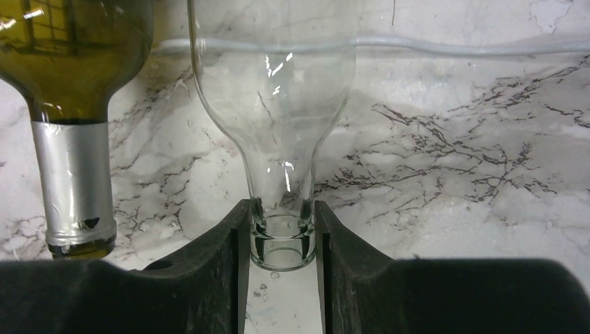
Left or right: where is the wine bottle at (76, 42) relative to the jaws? Hmm, left.
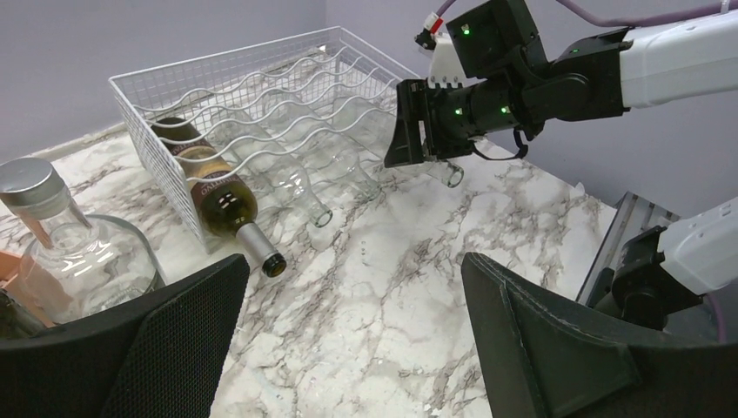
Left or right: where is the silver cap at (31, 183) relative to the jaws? Hmm, left.
